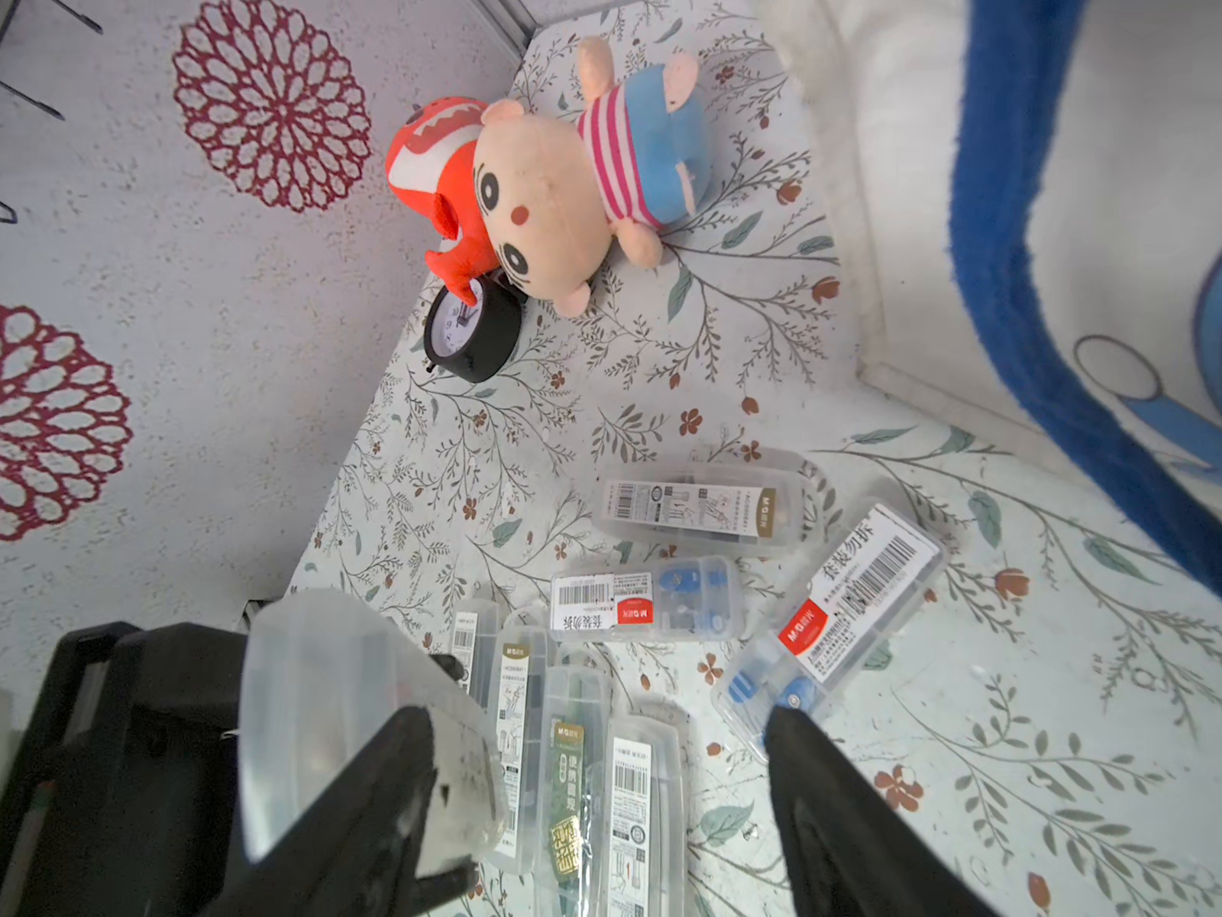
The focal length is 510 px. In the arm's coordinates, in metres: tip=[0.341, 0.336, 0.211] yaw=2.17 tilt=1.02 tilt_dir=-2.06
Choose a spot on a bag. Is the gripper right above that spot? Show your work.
Bag: at (1181, 158)
Going straight down, the gripper lands at: (855, 705)
Error right in the picture ≈ 0.108 m
Error up in the picture ≈ 0.093 m
Picture right, in the arm's axes = (cos(yaw), sin(yaw)) = (cos(2.17), sin(2.17)) = (-0.564, 0.826)
Picture up, in the arm's axes = (-sin(yaw), cos(yaw)) = (-0.826, -0.564)
Move = error right · picture right + error up · picture up = 0.108 · (-0.564, 0.826) + 0.093 · (-0.826, -0.564) = (-0.138, 0.037) m
New position = tip + move = (0.341, 0.336) + (-0.138, 0.037) = (0.203, 0.373) m
Distance to move = √((-0.138)² + 0.037²) = 0.143 m
Lined up (within 0.02 m)? 0.143 ≥ 0.02, so no
